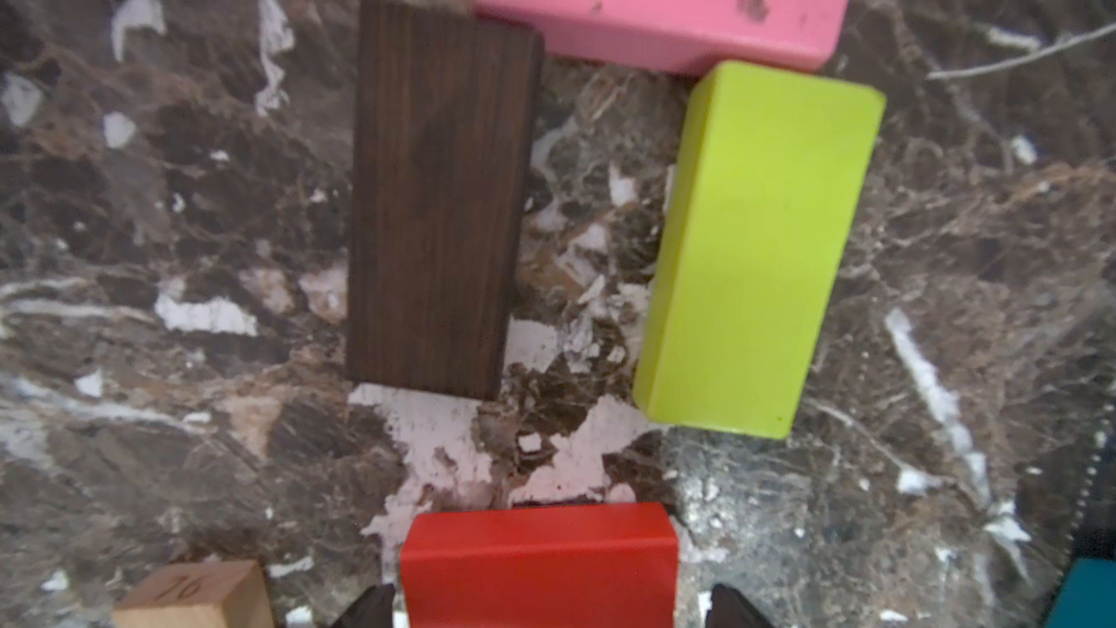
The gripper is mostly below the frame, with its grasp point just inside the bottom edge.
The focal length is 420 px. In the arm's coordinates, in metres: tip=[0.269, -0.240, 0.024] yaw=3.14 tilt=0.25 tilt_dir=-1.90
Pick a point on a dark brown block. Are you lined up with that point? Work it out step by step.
Dark brown block: pixel (449, 71)
Spot straight below the gripper: (551, 609)
Error right in the image ≈ -0.016 m
Error up in the image ≈ 0.100 m
Image right, in the arm's axes = (cos(yaw), sin(yaw)) = (cos(3.14), sin(3.14)) = (-1.000, 0.002)
Image up, in the arm's axes = (-sin(yaw), cos(yaw)) = (-0.002, -1.000)
Move = error right * image right + error up * image up = -0.016 * (-1.000, 0.002) + 0.100 * (-0.002, -1.000) = (0.016, -0.100) m
New position = tip + move = (0.269, -0.240) + (0.016, -0.100) = (0.285, -0.340) m
Length of the move = sqrt(0.016^2 + (-0.100)^2) = 0.101 m
Lined up (within 0.02 m)? 0.101 >= 0.02, so no
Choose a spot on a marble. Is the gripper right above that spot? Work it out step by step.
Marble: pixel (159, 120)
Spot straight below the gripper: (551, 609)
Error right in the image ≈ -0.075 m
Error up in the image ≈ 0.098 m
Image right, in the arm's axes = (cos(yaw), sin(yaw)) = (cos(3.14), sin(3.14)) = (-1.000, 0.002)
Image up, in the arm's axes = (-sin(yaw), cos(yaw)) = (-0.002, -1.000)
Move = error right * image right + error up * image up = -0.075 * (-1.000, 0.002) + 0.098 * (-0.002, -1.000) = (0.075, -0.098) m
New position = tip + move = (0.269, -0.240) + (0.075, -0.098) = (0.344, -0.338) m
Length of the move = sqrt(0.075^2 + (-0.098)^2) = 0.123 m
Lined up (within 0.02 m)? 0.123 >= 0.02, so no
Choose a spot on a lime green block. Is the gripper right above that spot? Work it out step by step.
Lime green block: pixel (778, 138)
Spot straight below the gripper: (551, 609)
Error right in the image ≈ 0.039 m
Error up in the image ≈ 0.091 m
Image right, in the arm's axes = (cos(yaw), sin(yaw)) = (cos(3.14), sin(3.14)) = (-1.000, 0.002)
Image up, in the arm's axes = (-sin(yaw), cos(yaw)) = (-0.002, -1.000)
Move = error right * image right + error up * image up = 0.039 * (-1.000, 0.002) + 0.091 * (-0.002, -1.000) = (-0.039, -0.091) m
New position = tip + move = (0.269, -0.240) + (-0.039, -0.091) = (0.230, -0.331) m
Length of the move = sqrt((-0.039)^2 + (-0.091)^2) = 0.099 m
Lined up (within 0.02 m)? 0.099 >= 0.02, so no
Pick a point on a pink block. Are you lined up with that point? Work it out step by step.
Pink block: pixel (678, 37)
Spot straight below the gripper: (551, 609)
Error right in the image ≈ 0.021 m
Error up in the image ≈ 0.106 m
Image right, in the arm's axes = (cos(yaw), sin(yaw)) = (cos(3.14), sin(3.14)) = (-1.000, 0.002)
Image up, in the arm's axes = (-sin(yaw), cos(yaw)) = (-0.002, -1.000)
Move = error right * image right + error up * image up = 0.021 * (-1.000, 0.002) + 0.106 * (-0.002, -1.000) = (-0.021, -0.106) m
New position = tip + move = (0.269, -0.240) + (-0.021, -0.106) = (0.248, -0.346) m
Length of the move = sqrt((-0.021)^2 + (-0.106)^2) = 0.108 m
Lined up (within 0.02 m)? 0.108 >= 0.02, so no
